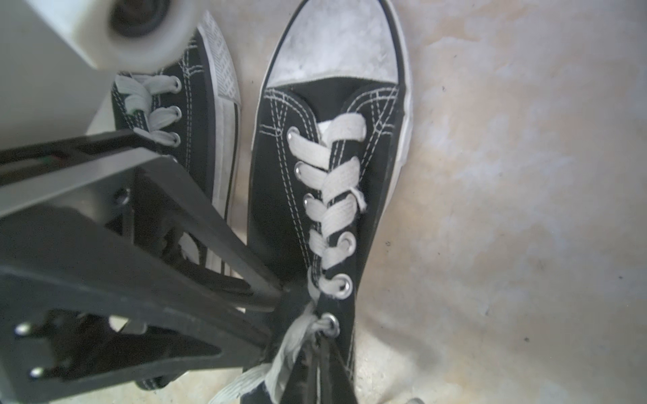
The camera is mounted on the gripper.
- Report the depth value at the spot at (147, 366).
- ~7.8 centimeters.
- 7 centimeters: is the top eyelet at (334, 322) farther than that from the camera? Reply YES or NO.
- YES.
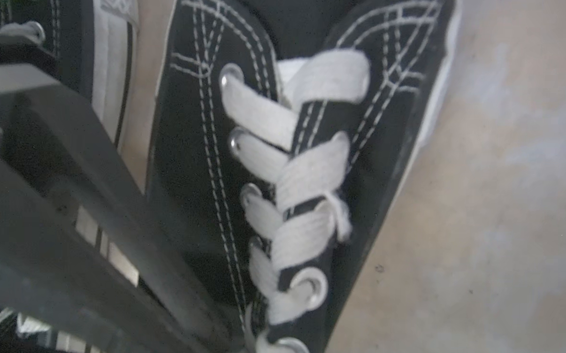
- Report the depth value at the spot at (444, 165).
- ~11.5 centimeters.
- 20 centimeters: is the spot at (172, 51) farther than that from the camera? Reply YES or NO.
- NO.
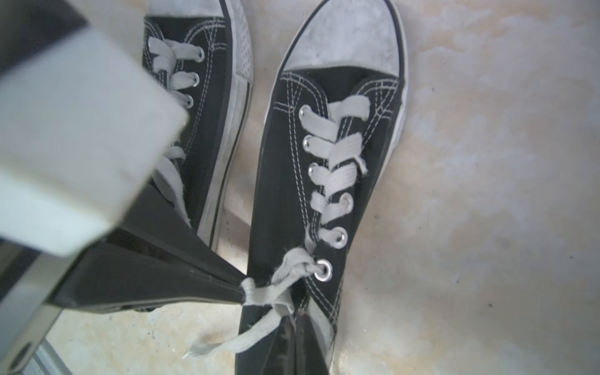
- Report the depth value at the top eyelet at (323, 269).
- ~10.2 centimeters.
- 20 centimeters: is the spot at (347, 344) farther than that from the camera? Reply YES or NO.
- NO.
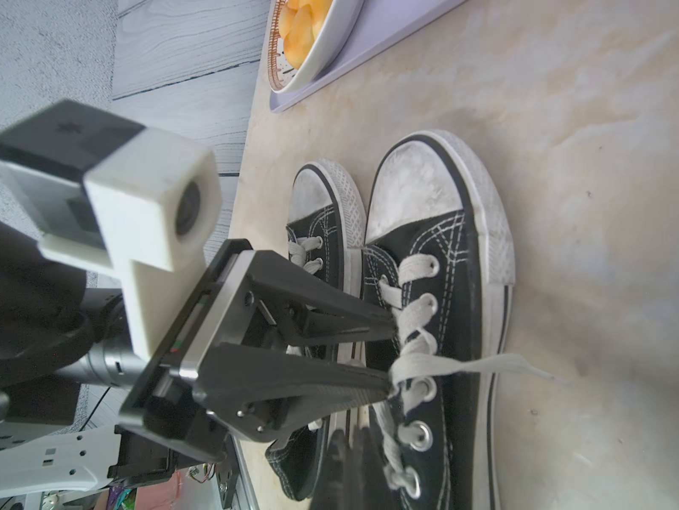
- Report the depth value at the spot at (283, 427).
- ~13.4 centimeters.
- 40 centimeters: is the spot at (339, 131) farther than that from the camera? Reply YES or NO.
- NO.
